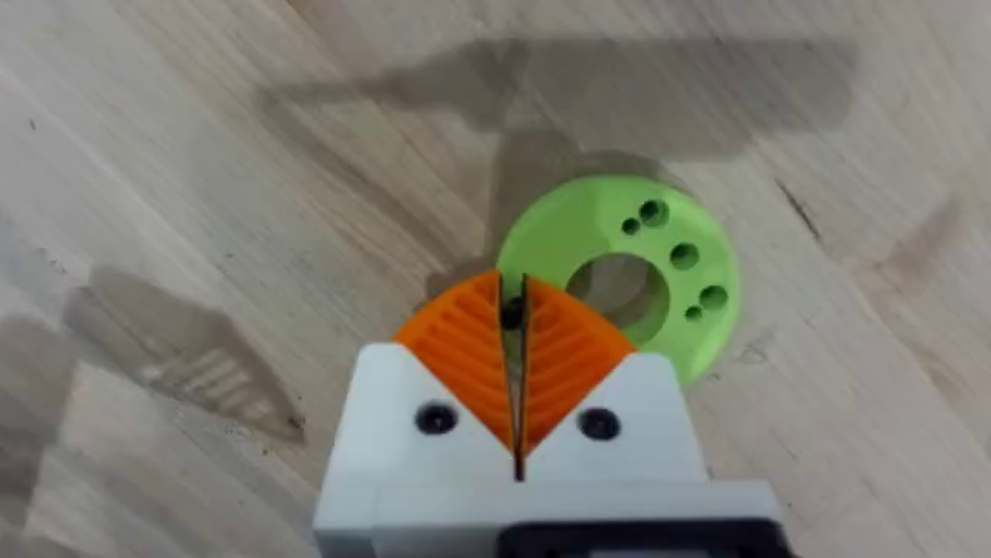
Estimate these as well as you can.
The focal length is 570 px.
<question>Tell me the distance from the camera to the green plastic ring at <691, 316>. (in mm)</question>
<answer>179 mm</answer>
